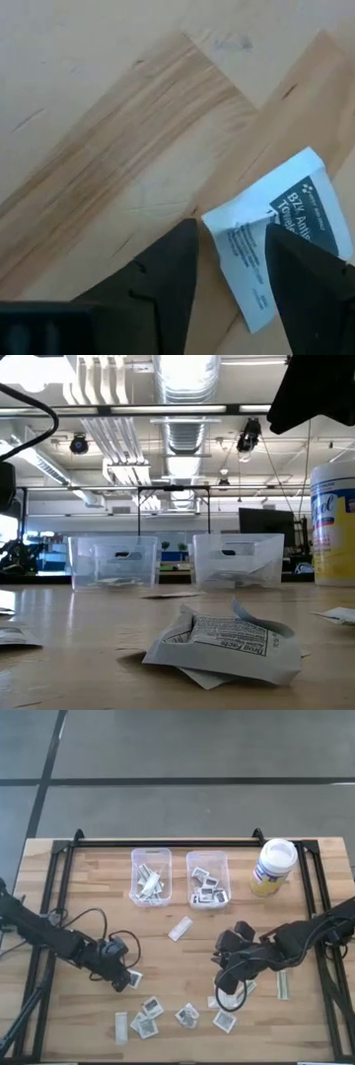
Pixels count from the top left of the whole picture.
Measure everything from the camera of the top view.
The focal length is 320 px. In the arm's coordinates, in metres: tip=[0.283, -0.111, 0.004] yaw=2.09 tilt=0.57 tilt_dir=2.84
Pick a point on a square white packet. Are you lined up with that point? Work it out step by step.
Square white packet: at (250, 258)
Going straight down, the gripper lands at: (225, 235)
Offset right in the picture ≈ 0.011 m
Offset up in the picture ≈ -0.010 m
Picture right, in the arm's axes = (cos(yaw), sin(yaw)) = (cos(2.09), sin(2.09)) = (-0.496, 0.868)
Picture up, in the arm's axes = (-sin(yaw), cos(yaw)) = (-0.868, -0.496)
Move = offset right × picture right + offset up × picture up = 0.011 × (-0.496, 0.868) + (-0.010) × (-0.868, -0.496) = (0.003, 0.015) m
New position = tip + move = (0.283, -0.111) + (0.003, 0.015) = (0.286, -0.096) m
Distance to move = √(0.003² + 0.015²) = 0.015 m
Lined up (within 0.02 m)? 0.015 < 0.02, so yes
